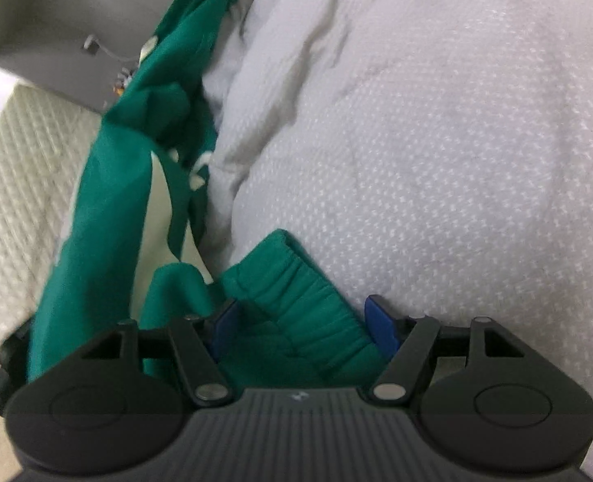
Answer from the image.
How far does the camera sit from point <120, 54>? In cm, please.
I'd estimate 114.8 cm.
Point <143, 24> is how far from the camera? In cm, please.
102.5 cm from the camera.
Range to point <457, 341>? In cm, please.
Close to 7.9 cm.
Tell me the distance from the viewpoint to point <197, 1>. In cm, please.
30.5 cm, roughly.
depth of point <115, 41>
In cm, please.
It's roughly 106.5 cm from the lens.
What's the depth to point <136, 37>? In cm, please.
Approximately 108.3 cm.
